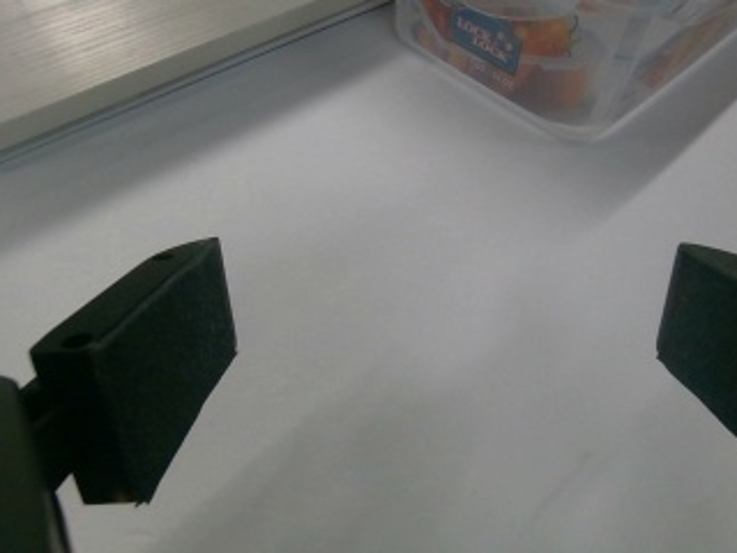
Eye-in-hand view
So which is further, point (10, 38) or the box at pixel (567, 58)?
point (10, 38)
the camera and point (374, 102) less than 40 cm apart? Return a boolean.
true
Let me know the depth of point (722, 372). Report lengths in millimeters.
roughly 78 mm
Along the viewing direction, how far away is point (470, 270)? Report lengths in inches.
roughly 6.4 in
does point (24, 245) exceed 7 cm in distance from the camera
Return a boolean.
true
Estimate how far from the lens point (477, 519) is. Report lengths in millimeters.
roughly 120 mm
